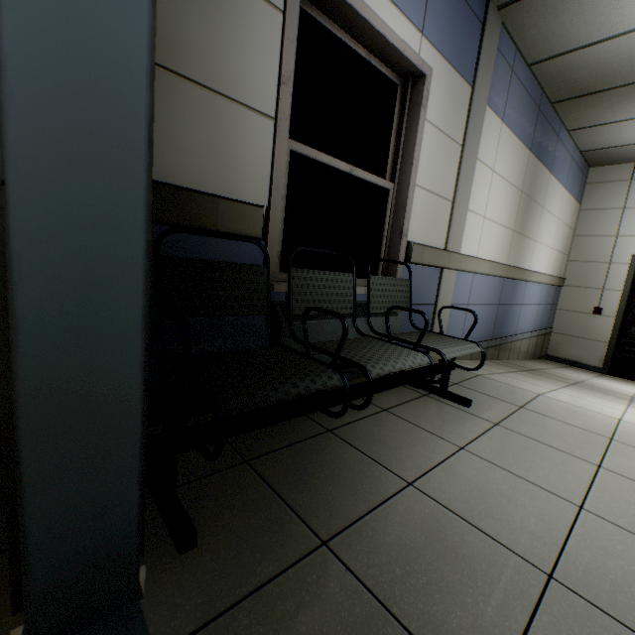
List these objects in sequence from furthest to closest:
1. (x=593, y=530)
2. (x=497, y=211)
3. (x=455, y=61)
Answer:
(x=497, y=211)
(x=455, y=61)
(x=593, y=530)

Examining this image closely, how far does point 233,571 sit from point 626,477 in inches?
74.9

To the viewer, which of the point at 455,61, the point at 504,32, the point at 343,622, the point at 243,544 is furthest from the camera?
the point at 504,32

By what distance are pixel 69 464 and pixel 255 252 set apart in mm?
1328

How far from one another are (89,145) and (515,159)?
461cm

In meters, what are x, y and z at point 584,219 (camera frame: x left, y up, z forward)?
(-5.29, 1.93, 6.28)

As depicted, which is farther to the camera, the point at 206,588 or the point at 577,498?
the point at 577,498

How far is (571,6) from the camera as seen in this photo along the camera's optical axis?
8.98 feet

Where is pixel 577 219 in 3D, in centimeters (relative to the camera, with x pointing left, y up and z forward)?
(-521, 196, 636)

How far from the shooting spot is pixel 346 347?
164cm

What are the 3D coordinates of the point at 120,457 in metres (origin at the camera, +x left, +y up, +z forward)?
(0.42, -0.30, 0.68)

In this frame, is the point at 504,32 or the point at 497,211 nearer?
the point at 504,32

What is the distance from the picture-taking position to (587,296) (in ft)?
20.6

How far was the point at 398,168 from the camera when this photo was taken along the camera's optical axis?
2.58 metres

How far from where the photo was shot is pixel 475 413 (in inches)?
84.7

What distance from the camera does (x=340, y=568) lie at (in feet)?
3.08

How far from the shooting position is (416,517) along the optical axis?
1167 mm

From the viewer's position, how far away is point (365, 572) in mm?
932

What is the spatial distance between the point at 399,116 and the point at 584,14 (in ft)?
6.59

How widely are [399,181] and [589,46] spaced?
2646 mm

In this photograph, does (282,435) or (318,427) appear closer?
(282,435)

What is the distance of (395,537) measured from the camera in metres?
1.07

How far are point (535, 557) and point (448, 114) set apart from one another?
10.1 ft
